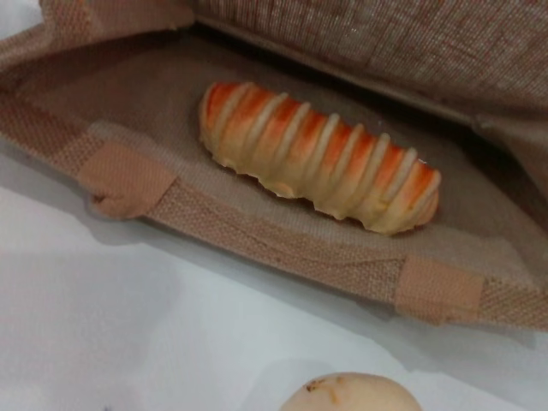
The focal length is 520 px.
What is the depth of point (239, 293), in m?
0.250
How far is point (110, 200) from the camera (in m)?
0.239
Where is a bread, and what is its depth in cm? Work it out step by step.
Position in the image: (301, 151)
Opposite edges: (200, 111), (437, 207)
Size in pixels = sqrt((437 - 200)^2 + (207 - 111)^2) = 256 px
Real size: about 13.9 cm
Distance from the camera = focal length * real size / size in pixels = 520 * 13.9 / 256 = 28.2 cm
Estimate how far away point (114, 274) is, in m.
0.235
